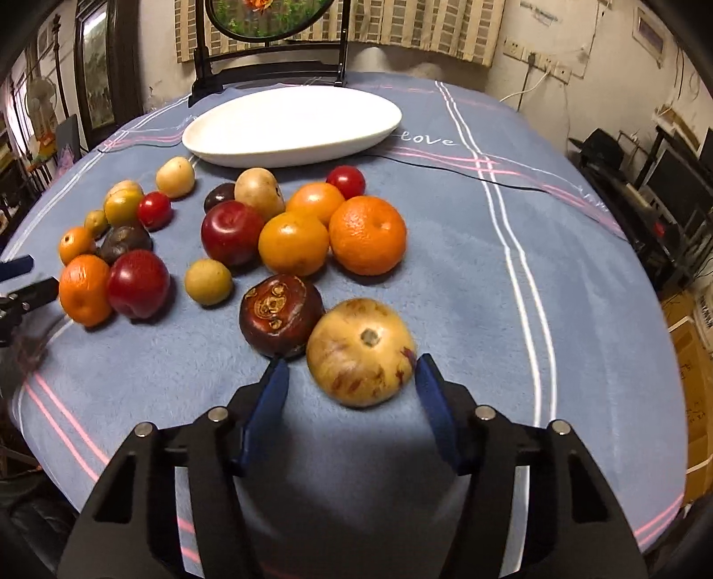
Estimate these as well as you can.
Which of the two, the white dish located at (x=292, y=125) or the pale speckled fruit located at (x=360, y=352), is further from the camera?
The white dish is deeper.

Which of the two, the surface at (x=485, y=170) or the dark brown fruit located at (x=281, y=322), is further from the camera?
The surface at (x=485, y=170) is deeper.

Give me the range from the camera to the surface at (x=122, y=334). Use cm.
Its depth is about 12.1 cm.

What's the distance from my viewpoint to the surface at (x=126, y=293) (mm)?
109 mm or so.

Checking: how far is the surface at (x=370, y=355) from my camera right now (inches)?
3.9 in from the camera.

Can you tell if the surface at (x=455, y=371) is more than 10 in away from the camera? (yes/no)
no

